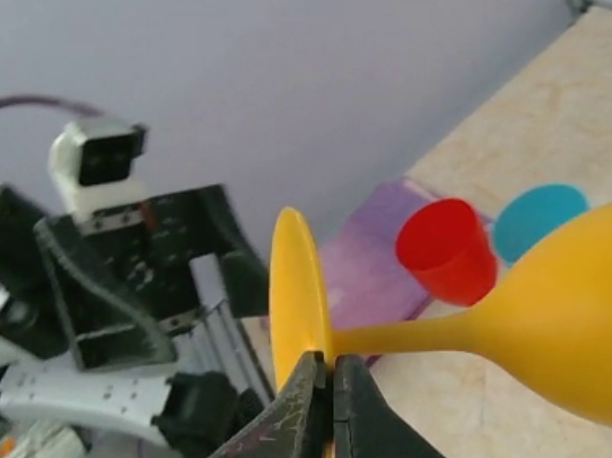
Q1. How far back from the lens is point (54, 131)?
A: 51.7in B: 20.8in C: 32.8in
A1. C

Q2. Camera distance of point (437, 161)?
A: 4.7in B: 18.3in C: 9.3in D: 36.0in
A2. D

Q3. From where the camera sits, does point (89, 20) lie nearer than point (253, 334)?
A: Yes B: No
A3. A

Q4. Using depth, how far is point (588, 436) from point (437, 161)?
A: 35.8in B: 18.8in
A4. B

